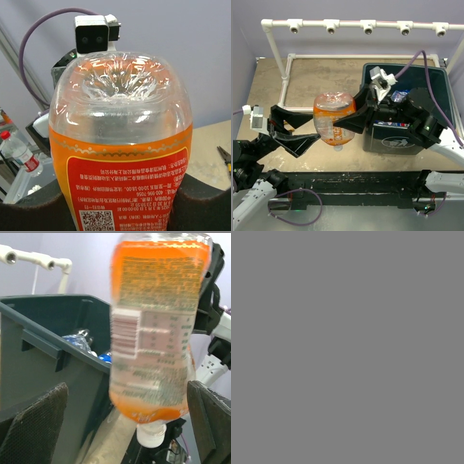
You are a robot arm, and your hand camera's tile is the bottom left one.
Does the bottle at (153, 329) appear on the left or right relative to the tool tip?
Right
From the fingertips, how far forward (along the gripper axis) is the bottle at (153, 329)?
33mm
